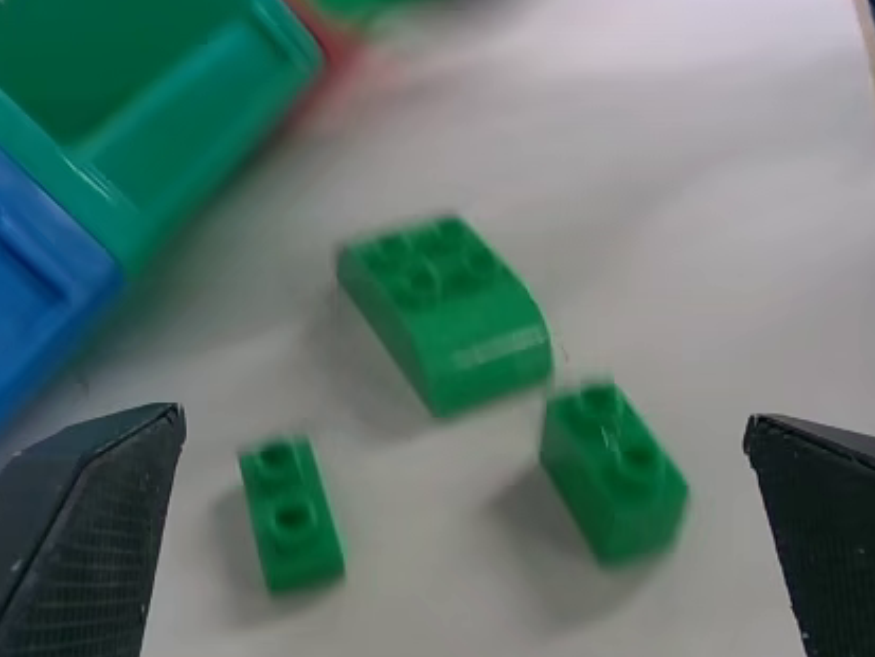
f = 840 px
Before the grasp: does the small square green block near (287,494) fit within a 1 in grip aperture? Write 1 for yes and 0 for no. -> 1
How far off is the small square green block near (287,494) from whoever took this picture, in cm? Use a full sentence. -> The depth of the small square green block near (287,494) is 16.6 cm.
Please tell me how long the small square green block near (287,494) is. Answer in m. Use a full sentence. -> Along its longest axis, the small square green block near (287,494) measures 0.031 m.
